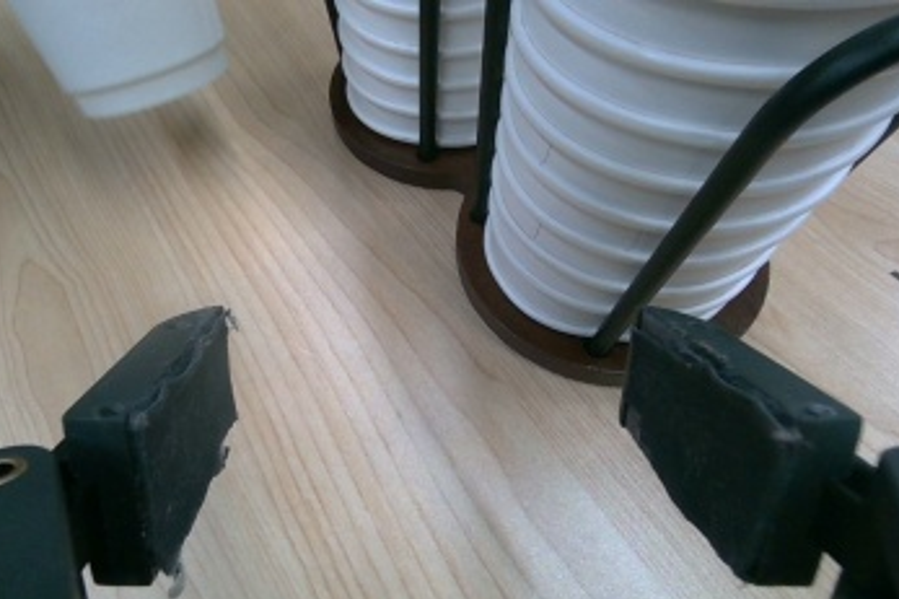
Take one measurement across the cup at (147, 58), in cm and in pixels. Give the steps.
Physical size ≈ 6.1 cm
Edges: (45, 58), (224, 58)
Size in pixels = 224 - 45 = 179 px
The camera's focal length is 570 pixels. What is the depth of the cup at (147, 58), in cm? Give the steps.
Depth = focal length × physical size / size in pixels = 570 × 6.1 / 179 = 19.4 cm
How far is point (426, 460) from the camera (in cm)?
17.9
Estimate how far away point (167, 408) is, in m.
0.070
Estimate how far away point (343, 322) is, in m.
0.206
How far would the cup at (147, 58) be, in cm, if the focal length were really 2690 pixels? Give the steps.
Depth = focal length × physical size / size in pixels = 2690 × 6.1 / 179 = 91.7 cm
